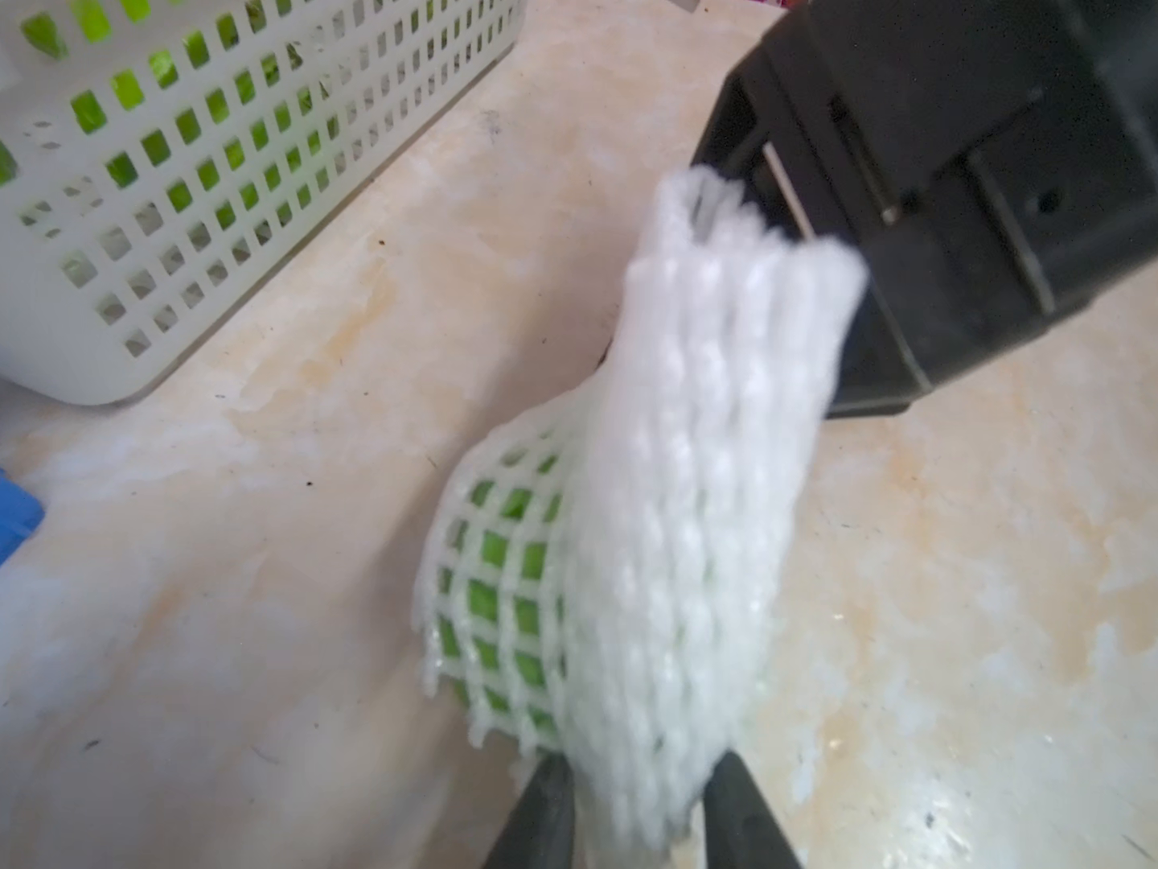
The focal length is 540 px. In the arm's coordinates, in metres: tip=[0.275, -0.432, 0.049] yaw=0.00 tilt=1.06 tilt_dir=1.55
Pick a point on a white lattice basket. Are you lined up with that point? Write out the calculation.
White lattice basket: at (104, 155)
Where the gripper would land if lowered straight down: (636, 783)
Error right in the image ≈ -0.126 m
Error up in the image ≈ 0.119 m
Image right, in the arm's axes = (cos(yaw), sin(yaw)) = (cos(0.00), sin(0.00)) = (1.000, 0.000)
Image up, in the arm's axes = (-sin(yaw), cos(yaw)) = (0.000, 1.000)
Move = error right × image right + error up × image up = -0.126 × (1.000, 0.000) + 0.119 × (0.000, 1.000) = (-0.126, 0.119) m
New position = tip + move = (0.275, -0.432) + (-0.126, 0.119) = (0.149, -0.313) m
Length of the move = √((-0.126)² + 0.119²) = 0.173 m
Lined up (within 0.02 m)? 0.173 ≥ 0.02, so no
